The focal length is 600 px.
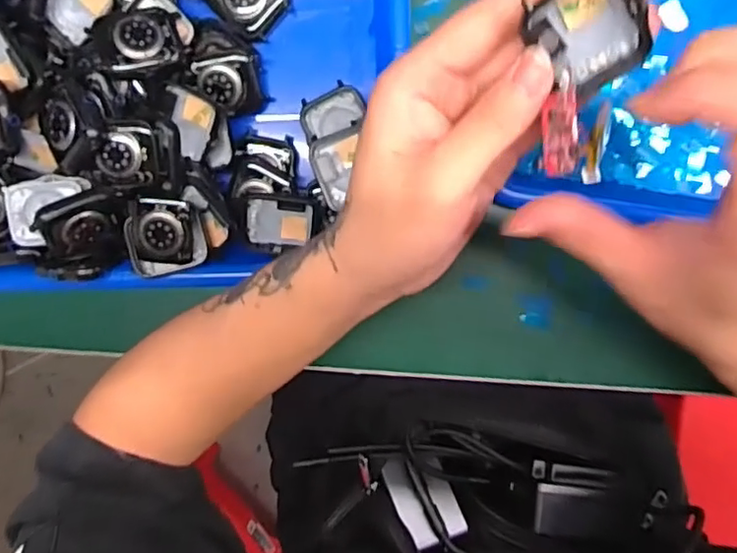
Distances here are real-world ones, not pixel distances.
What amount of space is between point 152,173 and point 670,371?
313 millimetres

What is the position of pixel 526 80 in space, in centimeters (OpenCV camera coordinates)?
(5.6, -7.0, 21.4)

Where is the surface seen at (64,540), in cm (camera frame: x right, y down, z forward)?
(-15.7, 13.7, 31.2)

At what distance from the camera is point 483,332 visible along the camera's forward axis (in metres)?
0.367

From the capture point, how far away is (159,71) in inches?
12.90

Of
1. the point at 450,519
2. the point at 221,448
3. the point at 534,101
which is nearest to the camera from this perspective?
the point at 534,101

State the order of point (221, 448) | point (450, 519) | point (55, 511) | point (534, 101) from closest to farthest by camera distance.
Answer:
point (534, 101) → point (55, 511) → point (450, 519) → point (221, 448)

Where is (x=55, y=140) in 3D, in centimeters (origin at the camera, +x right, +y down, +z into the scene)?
(-16.8, -7.3, 32.4)

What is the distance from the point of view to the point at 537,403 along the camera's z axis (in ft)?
1.526

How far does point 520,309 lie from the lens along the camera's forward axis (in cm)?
36.7

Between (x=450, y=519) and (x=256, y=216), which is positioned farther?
(x=450, y=519)

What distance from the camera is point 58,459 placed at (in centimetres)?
33.0

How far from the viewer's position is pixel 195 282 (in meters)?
0.354

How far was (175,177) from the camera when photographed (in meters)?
0.323

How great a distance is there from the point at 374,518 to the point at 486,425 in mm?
112

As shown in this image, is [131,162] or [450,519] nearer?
[131,162]

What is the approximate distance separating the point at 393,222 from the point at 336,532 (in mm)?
326

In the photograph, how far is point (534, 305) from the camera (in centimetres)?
36.7

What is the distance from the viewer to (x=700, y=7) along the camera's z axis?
325 millimetres

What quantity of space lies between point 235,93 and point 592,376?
267 mm

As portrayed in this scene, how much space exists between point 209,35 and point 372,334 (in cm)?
19.5

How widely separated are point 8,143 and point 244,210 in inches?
5.23

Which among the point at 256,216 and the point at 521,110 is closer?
the point at 521,110
